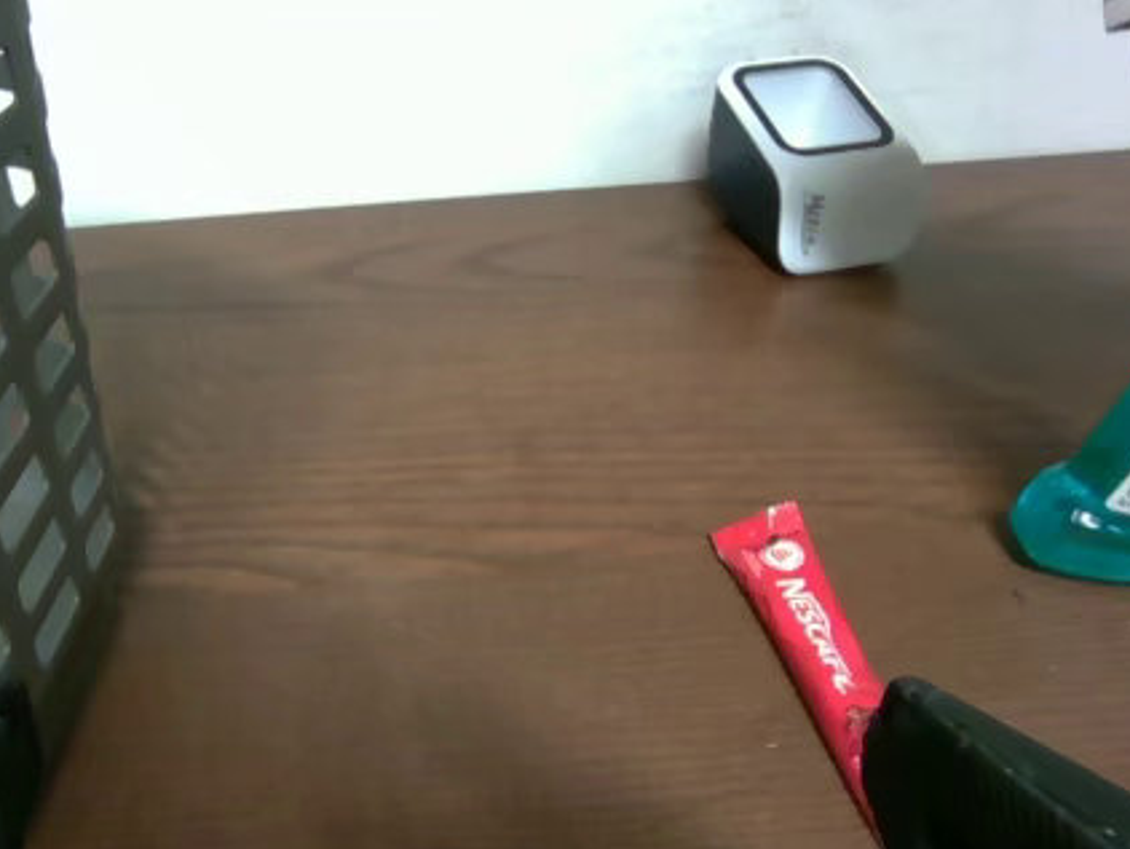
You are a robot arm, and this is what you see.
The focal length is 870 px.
the small white-and-grey scanner distance from viewpoint (centimetres): 45.3
the small white-and-grey scanner width, estimated (centimetres): 12.4
